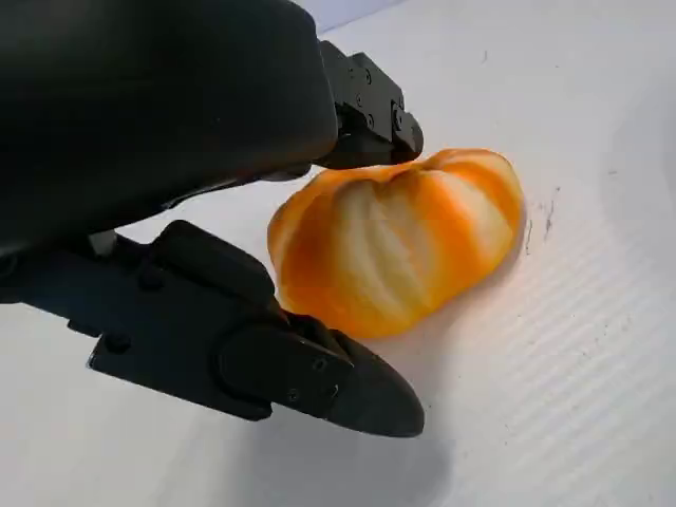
### Find the distance between the surface at column 559, row 447 and the surface at column 293, row 423.
9.6 centimeters.

### Which one is closer to the lens, the surface at column 559, row 447 or the surface at column 293, row 423, in this image?
The surface at column 559, row 447.

### How far from the camera would you say the surface at column 187, row 435 is?
18.6 centimeters.

### How distant is the surface at column 287, row 443 from the surface at column 187, row 435?
5.5 centimeters.

### Work out which of the surface at column 588, row 143 and the surface at column 41, row 324 is closer to the camera.
The surface at column 588, row 143.

### Distance from camera to the surface at column 287, row 443 minus distance to the surface at column 587, row 420: what is it?
3.9 centimeters.

### How far are the surface at column 41, row 324 and the surface at column 587, row 420 from each other?
37.2 centimeters.

